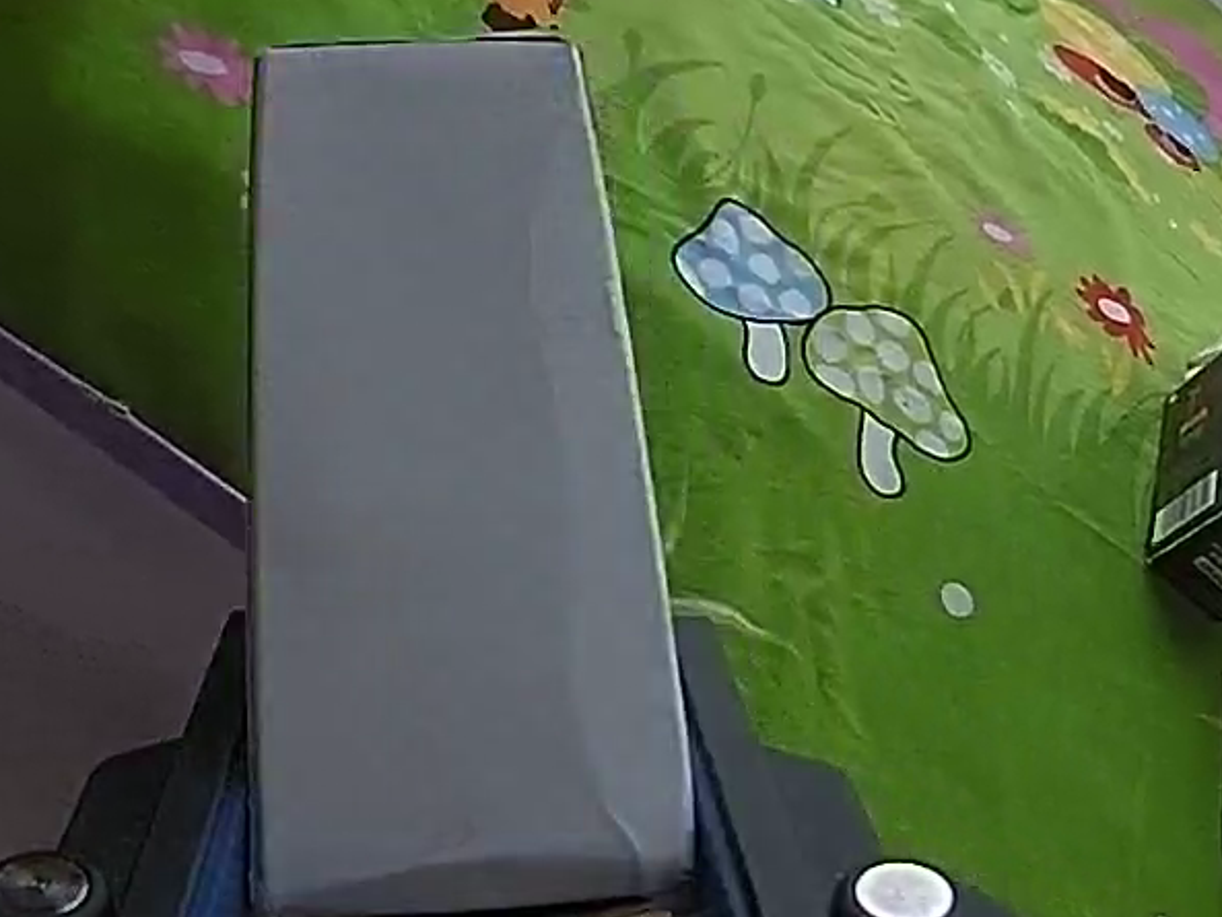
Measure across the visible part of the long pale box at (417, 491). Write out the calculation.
Real size ≈ 3.4 cm
Edge pixels: (250, 496), (652, 486)
Size in the image = sqrt((652 - 250)^2 + (496 - 486)^2) = 402 px
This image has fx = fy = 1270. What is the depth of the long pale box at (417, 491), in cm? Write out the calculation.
Distance = focal length * real size / size in the image = 1270 * 3.4 / 402 = 10.7 cm
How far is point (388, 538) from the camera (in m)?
0.103
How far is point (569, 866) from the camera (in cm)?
8.8
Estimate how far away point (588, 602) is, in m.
0.101
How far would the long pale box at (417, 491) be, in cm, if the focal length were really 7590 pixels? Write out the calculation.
Distance = focal length * real size / size in the image = 7590 * 3.4 / 402 = 64.2 cm
